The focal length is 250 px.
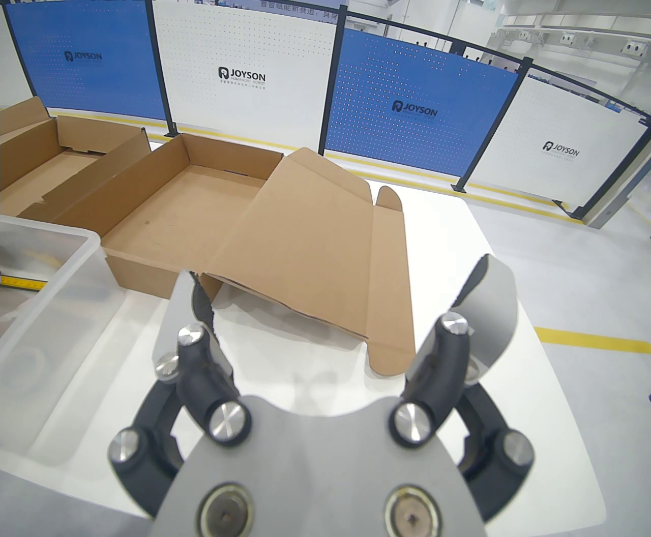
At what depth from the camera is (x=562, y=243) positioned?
2.046m

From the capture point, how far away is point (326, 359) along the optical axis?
281 millimetres

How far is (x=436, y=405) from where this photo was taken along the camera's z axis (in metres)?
0.064

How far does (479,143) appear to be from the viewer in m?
2.200

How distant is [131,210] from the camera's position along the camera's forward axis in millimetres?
388

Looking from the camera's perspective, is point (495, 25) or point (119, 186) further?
point (495, 25)

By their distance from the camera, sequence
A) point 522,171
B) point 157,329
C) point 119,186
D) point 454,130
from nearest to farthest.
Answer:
point 157,329 → point 119,186 → point 454,130 → point 522,171

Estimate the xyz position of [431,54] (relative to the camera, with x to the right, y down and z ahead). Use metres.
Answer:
(0.803, -1.566, 1.777)

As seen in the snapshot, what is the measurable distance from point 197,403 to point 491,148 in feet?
9.373

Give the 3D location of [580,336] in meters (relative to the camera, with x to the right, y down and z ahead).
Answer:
(1.525, 0.463, 1.363)

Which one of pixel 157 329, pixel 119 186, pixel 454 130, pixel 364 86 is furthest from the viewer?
pixel 454 130

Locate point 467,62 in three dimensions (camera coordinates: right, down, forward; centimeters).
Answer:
(108.8, -152.1, 178.0)

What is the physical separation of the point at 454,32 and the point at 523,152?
4.445 feet

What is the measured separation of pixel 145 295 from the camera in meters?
0.299

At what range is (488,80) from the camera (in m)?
1.842

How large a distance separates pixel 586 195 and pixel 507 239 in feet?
4.585

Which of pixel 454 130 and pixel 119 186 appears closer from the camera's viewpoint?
pixel 119 186

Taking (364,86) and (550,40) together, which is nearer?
(364,86)

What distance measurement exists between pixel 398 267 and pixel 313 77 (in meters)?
2.209

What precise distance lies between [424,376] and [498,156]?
2.879m

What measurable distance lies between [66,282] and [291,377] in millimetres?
227

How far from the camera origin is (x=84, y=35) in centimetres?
178.0

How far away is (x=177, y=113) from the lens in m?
2.272
